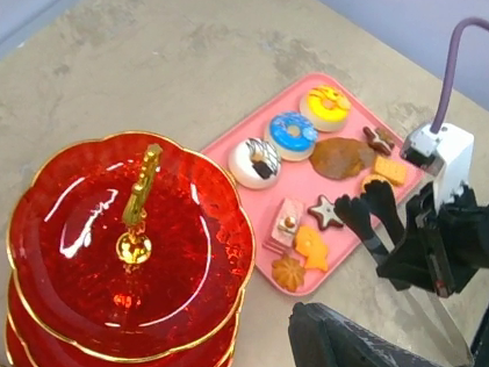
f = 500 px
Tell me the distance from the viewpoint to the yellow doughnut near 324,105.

686 mm, roughly.

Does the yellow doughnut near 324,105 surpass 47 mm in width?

yes

